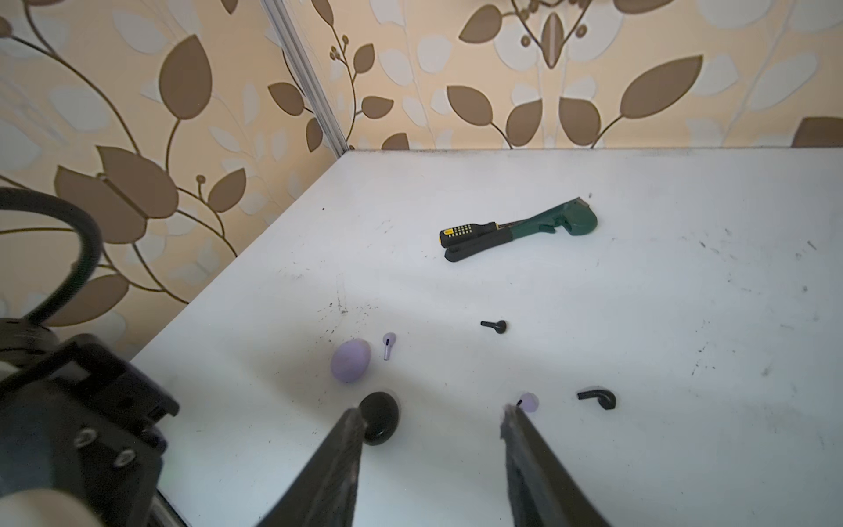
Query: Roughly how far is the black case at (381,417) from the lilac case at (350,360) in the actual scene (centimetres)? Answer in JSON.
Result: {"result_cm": 8.2}
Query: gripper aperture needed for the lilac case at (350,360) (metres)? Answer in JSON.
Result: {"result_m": 0.047}
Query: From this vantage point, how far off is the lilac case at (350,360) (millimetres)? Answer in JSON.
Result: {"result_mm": 368}
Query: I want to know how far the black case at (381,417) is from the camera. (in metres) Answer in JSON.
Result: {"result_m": 0.314}
